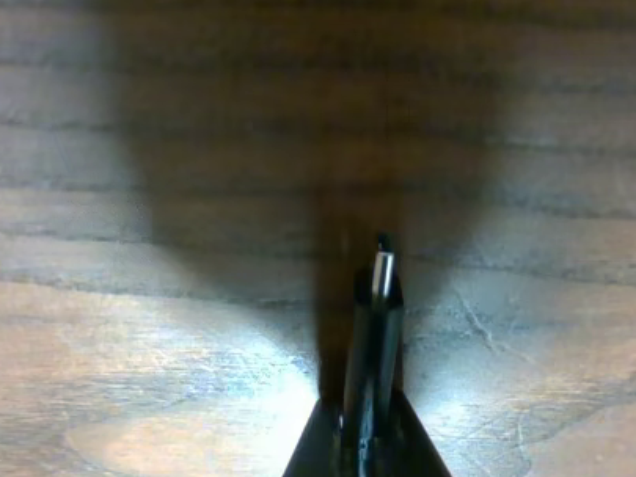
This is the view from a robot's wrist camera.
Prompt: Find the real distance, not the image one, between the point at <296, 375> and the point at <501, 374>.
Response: about 3.7 cm

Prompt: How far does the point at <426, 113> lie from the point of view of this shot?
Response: about 6.2 cm

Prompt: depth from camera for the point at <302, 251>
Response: about 7.6 cm

